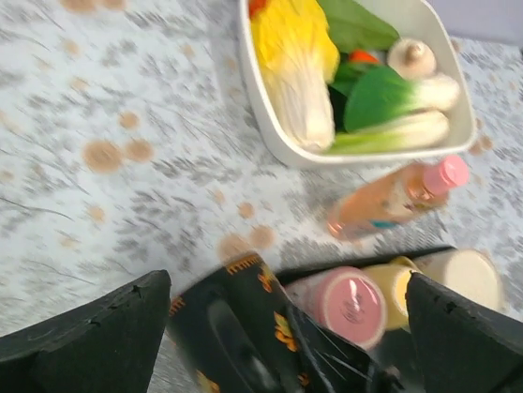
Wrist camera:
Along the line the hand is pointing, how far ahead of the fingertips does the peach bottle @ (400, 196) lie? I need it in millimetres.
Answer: approx. 213 mm
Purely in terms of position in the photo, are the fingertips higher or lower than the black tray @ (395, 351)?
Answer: higher
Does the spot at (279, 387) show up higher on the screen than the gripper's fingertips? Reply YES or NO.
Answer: NO
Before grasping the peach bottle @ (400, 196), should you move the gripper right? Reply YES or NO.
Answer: YES
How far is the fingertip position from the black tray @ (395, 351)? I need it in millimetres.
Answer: approx. 446 mm
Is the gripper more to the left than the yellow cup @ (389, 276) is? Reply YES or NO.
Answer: YES
